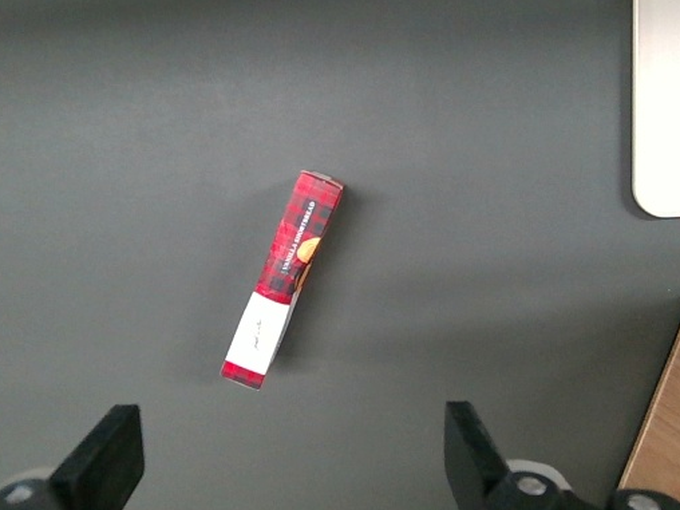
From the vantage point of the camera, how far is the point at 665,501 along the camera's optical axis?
96 millimetres

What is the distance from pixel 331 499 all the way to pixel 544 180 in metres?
0.435

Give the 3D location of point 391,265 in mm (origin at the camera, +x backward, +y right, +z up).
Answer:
(-565, 56, -11)

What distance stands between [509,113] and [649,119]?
0.144 metres

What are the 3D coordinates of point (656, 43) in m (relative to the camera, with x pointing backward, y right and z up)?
(-0.525, 0.321, 0.215)

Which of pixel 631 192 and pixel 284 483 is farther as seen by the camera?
pixel 284 483

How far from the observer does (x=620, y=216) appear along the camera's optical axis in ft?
1.822

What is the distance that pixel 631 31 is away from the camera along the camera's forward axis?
0.523m

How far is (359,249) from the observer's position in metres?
0.564

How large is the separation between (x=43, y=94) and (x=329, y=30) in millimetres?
312

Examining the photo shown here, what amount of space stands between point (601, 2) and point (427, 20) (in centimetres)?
17.5

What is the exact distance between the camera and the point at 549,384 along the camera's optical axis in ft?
1.928

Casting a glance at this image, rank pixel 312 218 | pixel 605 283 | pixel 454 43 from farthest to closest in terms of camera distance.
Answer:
pixel 605 283 > pixel 454 43 > pixel 312 218

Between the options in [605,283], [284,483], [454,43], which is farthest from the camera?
[284,483]

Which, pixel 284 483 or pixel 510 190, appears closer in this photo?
pixel 510 190

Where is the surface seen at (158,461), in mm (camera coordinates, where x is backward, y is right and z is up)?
(-611, -214, -243)

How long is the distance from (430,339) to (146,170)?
36.0 centimetres

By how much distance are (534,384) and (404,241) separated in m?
0.219

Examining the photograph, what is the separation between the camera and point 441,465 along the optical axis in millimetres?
615

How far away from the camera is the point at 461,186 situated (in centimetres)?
55.0

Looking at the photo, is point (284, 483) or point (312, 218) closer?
point (312, 218)

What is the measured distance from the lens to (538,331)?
576mm

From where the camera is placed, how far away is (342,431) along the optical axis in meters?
0.597
